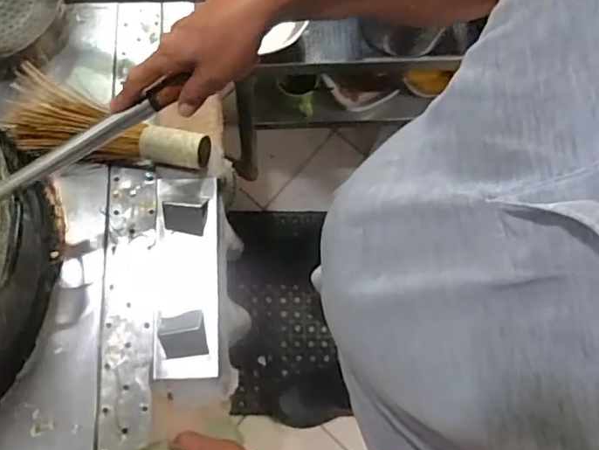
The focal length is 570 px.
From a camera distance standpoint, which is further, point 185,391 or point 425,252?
point 185,391

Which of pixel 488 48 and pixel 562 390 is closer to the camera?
pixel 562 390

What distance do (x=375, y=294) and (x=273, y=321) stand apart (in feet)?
3.451

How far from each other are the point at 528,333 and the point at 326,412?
1195 millimetres

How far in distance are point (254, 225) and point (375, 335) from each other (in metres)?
1.093

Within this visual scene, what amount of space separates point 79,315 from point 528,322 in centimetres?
62.4

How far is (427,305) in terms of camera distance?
1.178ft

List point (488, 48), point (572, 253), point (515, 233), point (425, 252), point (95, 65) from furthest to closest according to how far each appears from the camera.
point (95, 65)
point (425, 252)
point (488, 48)
point (515, 233)
point (572, 253)

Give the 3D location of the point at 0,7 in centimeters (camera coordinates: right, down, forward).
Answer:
(-45.5, -32.9, 78.8)

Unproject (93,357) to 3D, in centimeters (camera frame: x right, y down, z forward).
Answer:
(-27.0, 17.1, 74.3)

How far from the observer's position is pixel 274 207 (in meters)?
1.516

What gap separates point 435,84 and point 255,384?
2.667ft

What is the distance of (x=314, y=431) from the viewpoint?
1409 millimetres

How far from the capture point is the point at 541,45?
27.6 cm

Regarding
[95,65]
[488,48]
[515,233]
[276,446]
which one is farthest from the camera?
[276,446]

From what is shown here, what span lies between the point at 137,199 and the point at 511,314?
60.8 cm

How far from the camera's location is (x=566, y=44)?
0.261 m

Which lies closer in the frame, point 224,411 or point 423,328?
point 423,328

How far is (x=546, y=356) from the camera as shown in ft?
0.895

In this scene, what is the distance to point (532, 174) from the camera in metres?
0.272

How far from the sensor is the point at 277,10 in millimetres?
429

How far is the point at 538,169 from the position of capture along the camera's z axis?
269 millimetres

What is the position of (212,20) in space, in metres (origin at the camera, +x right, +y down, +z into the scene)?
(-0.069, -0.163, 0.431)
